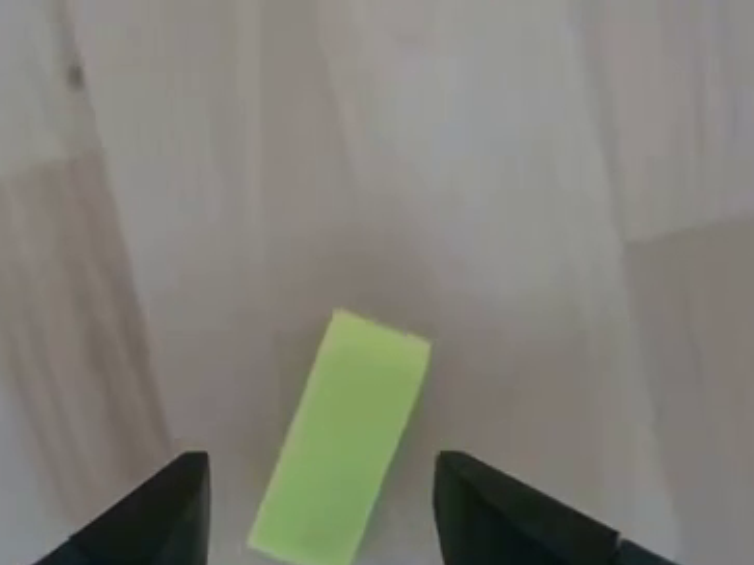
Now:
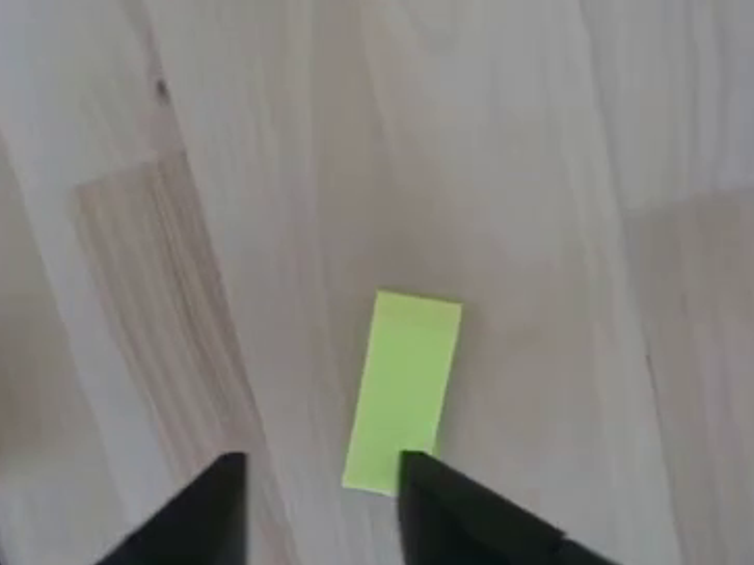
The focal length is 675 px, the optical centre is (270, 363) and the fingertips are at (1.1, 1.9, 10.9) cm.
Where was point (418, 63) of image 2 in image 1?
[384, 60]
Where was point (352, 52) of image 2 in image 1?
[306, 45]
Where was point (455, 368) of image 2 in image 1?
[414, 420]
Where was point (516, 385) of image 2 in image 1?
[492, 443]
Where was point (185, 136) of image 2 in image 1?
[103, 135]
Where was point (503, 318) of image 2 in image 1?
[479, 361]
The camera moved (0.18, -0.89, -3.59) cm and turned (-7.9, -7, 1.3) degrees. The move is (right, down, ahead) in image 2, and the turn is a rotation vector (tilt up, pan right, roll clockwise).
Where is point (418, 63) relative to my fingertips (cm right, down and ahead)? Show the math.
Match in image 1: (384, 60)
Lens distortion: small
Without the rotation = (384, 60) rotated by (7.9, 7, -1.3) degrees = (475, -75)
Shift in y = -75 - 63 = -138 px
Pixels from centre = -75 - 363 = -438 px
Depth = (focal length * move down - pixels from centre * move ahead) / shift = (675 * (-0.89) - (-438) * (-3.59)) / (-138) = (-600.75 - 1572.42) / (-138) = -2173.17 / (-138) = 15.7 cm
Right of the camera = (x - centre x) * depth / focal length = (418 - 270) * 15.7 / 675 = 3.4 cm
Down from the camera = (y - centre y) * depth / focal length = (63 - 363) * 15.7 / 675 = -7.0 cm
Offset = (right, down, depth) - fingertips = (3.4, -7.0, 15.7) - (1.1, 1.9, 10.9) = (2.3, -8.9, 4.8) cm
Would closing now pinch that exact spot? no
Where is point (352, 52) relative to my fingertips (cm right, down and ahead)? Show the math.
Match in image 1: (306, 45)
Lens distortion: small
Without the rotation = (306, 45) rotated by (7.9, 7, -1.3) degrees = (387, -85)
Shift in y = -85 - 52 = -137 px
Pixels from centre = -85 - 363 = -448 px
Depth = (focal length * move down - pixels from centre * move ahead) / shift = (675 * (-0.89) - (-448) * (-3.59)) / (-137) = (-600.75 - 1608.32) / (-137) = -2209.07 / (-137) = 16.1 cm
Right of the camera = (x - centre x) * depth / focal length = (352 - 270) * 16.1 / 675 = 2.0 cm
Down from the camera = (y - centre y) * depth / focal length = (52 - 363) * 16.1 / 675 = -7.4 cm
Offset = (right, down, depth) - fingertips = (2.0, -7.4, 16.1) - (1.1, 1.9, 10.9) = (0.9, -9.3, 5.2) cm
Would closing now pinch that exact spot? no
